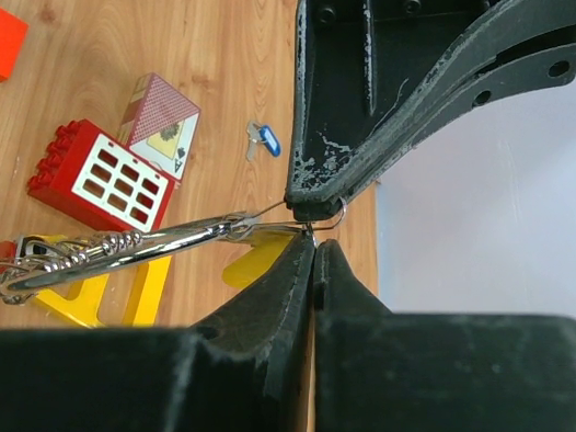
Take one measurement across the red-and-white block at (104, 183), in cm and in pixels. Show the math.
True span ≈ 6.8 cm
Endpoints: (83, 223), (124, 147)
Span in pixels = sqrt((124 - 83)^2 + (223 - 147)^2) = 86 px
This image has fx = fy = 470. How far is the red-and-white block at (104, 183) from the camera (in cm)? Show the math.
Depth = focal length * true span / span in pixels = 470 * 6.8 / 86 = 37.2 cm
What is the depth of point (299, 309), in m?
0.093
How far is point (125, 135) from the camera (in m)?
0.413
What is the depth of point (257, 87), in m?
0.614
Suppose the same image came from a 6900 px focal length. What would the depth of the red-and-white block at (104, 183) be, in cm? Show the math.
Depth = focal length * true span / span in pixels = 6900 * 6.8 / 86 = 545.6 cm
